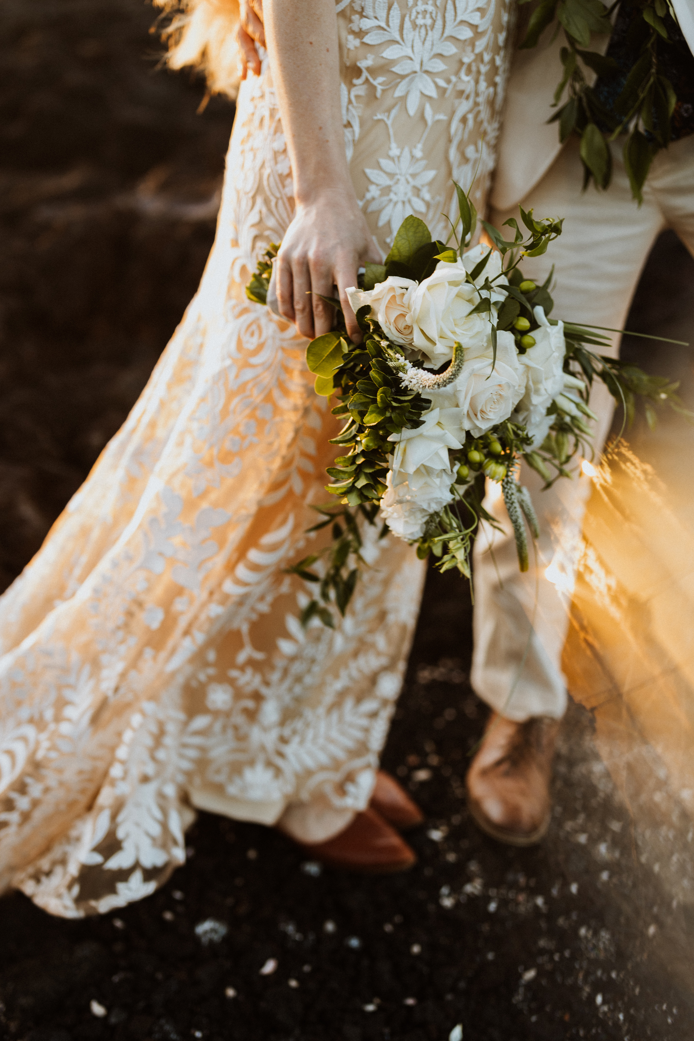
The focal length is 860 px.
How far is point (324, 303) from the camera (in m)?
0.790
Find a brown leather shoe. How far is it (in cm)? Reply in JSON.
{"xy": [513, 780], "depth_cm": 124.3}
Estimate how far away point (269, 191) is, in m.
0.891
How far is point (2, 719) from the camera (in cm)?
103.3
